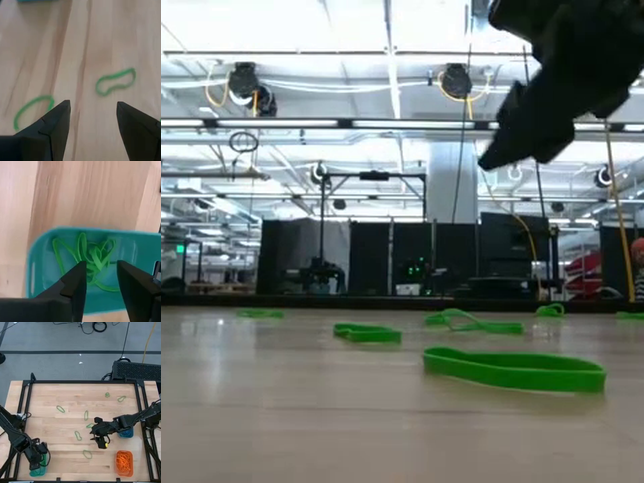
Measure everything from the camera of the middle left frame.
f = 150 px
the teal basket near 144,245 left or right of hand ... right
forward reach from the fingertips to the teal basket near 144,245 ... 84 mm
